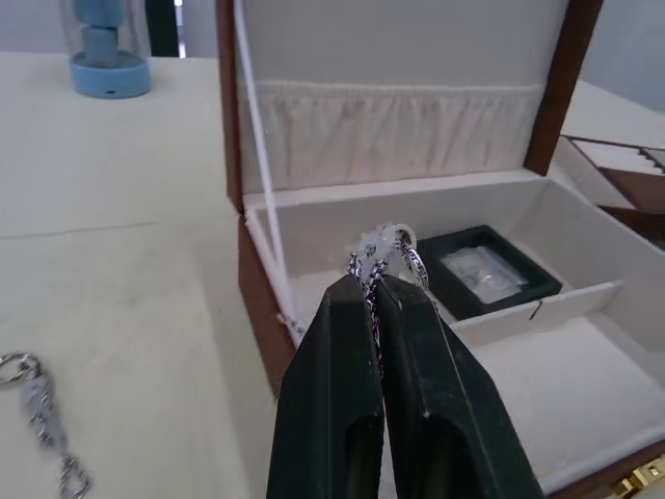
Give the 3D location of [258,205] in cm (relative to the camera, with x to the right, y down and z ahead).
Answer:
(-4.0, -2.3, 21.9)

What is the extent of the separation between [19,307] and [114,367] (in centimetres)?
6.9

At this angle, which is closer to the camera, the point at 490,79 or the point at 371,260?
the point at 371,260

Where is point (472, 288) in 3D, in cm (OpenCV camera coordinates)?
(8.5, 2.4, 24.8)

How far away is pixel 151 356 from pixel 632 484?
20.4 centimetres

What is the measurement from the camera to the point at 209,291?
24.0 centimetres

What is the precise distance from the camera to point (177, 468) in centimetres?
16.4

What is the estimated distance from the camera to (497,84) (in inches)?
10.42

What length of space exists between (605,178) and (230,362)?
36.6cm

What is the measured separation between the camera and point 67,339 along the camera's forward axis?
20.2 centimetres

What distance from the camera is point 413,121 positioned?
0.252 metres

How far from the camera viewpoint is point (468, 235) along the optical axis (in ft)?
0.910

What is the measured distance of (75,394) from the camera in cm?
18.1

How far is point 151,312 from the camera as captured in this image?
0.729 feet

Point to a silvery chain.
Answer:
(388,250)

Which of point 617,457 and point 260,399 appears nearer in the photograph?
point 617,457

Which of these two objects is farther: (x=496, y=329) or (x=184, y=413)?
(x=496, y=329)

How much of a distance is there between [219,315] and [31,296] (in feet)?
0.334
